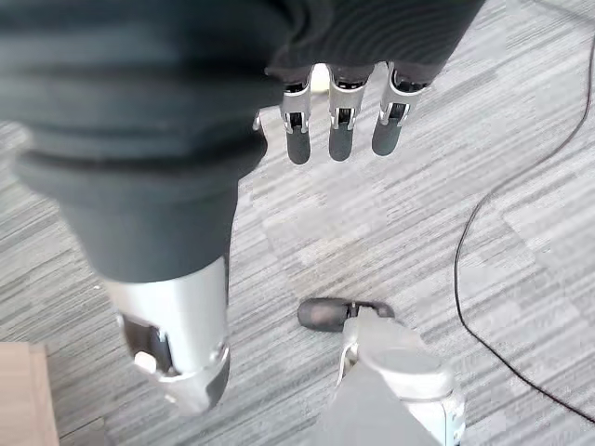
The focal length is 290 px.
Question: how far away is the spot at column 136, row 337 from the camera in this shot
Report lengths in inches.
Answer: 3.1

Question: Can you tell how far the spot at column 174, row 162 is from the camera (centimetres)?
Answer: 5.8

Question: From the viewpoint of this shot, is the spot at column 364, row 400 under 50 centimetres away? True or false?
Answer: true

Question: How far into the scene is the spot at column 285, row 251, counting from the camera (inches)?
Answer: 25.3

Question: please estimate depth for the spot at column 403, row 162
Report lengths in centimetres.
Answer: 65.4

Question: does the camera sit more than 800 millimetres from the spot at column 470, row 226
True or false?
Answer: false

